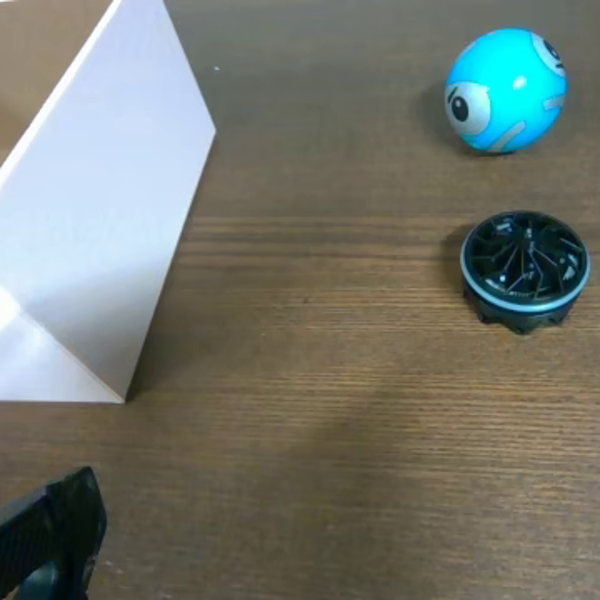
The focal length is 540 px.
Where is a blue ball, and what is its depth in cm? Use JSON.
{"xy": [505, 89], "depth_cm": 25.7}
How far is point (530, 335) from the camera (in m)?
0.231
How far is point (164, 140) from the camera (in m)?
0.274
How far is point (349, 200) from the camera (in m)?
0.294
